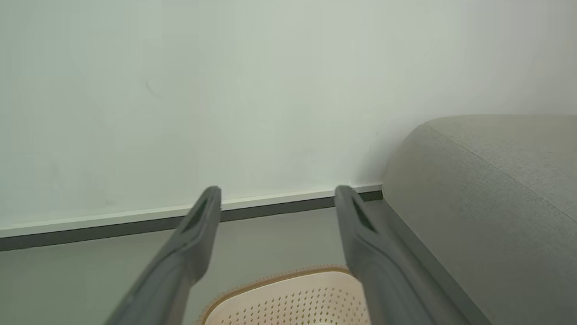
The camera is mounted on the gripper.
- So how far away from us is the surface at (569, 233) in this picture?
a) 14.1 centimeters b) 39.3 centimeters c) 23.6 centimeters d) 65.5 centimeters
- b) 39.3 centimeters
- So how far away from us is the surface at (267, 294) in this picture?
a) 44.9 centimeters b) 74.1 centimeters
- a) 44.9 centimeters
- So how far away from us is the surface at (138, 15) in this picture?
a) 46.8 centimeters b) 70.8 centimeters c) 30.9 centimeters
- a) 46.8 centimeters
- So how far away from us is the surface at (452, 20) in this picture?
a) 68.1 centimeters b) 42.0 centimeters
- a) 68.1 centimeters
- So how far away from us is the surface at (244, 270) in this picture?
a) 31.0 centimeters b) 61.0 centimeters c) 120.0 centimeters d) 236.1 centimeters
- b) 61.0 centimeters
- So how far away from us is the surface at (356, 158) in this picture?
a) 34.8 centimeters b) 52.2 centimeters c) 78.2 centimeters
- c) 78.2 centimeters
